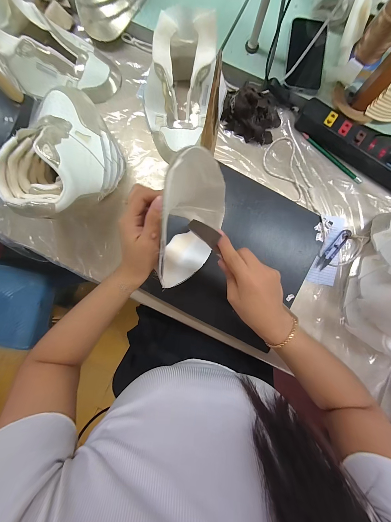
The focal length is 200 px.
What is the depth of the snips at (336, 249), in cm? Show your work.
Edges: (350, 230), (319, 270)
Physical size across the view ≈ 10.6 cm
Size in the image = √((350 - 319)² + (270 - 230)²) = 51 px
Distance from the camera = focal length × physical size / size in the image = 200 × 10.6 / 51 = 41.6 cm
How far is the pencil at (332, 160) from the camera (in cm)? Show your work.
Edges: (302, 133), (360, 182)
Physical size across the view ≈ 17.1 cm
Size in the image = √((360 - 302)² + (182 - 133)²) = 76 px
Distance from the camera = focal length × physical size / size in the image = 200 × 17.1 / 76 = 45.0 cm
